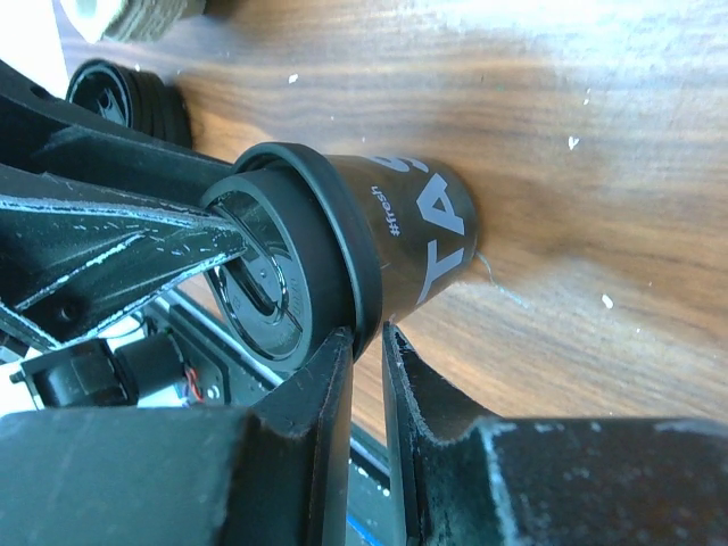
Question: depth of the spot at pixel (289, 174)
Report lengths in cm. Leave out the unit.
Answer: 14.3

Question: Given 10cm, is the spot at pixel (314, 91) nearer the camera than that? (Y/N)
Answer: N

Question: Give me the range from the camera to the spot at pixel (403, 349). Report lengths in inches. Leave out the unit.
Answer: 4.7

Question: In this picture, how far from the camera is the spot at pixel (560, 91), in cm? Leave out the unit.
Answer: 16.9

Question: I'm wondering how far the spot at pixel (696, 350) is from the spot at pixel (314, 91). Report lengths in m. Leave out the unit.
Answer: 0.227

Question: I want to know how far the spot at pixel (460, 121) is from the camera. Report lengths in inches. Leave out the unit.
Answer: 8.0

